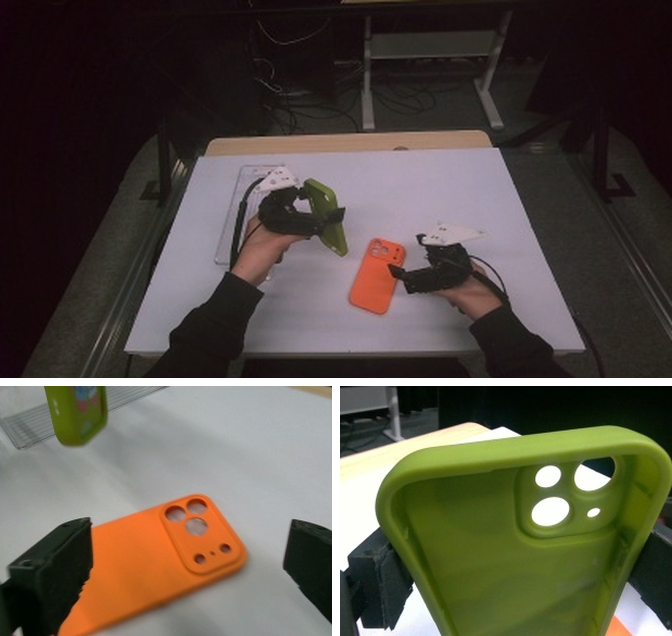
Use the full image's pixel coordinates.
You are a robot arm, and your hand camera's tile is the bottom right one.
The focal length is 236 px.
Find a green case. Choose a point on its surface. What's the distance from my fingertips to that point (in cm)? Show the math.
Where the fingertips would meet: pixel (517, 521), depth ~ 11.4 cm
Green case: pixel (506, 553), depth ~ 7.9 cm
Forward = object depth - fingertip depth = 7.9 - 11.4 = -3.5 cm
Right of the fingertips ~ -0.7 cm
Down from the fingertips ~ 0.9 cm
Total distance = sqrt(forward**2 + right**2 + down**2) = sqrt((-3.5)**2 + (-0.7)**2 + 0.9**2) = 3.7 cm
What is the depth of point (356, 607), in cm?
6.1
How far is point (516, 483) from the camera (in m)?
0.066
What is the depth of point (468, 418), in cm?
160.6
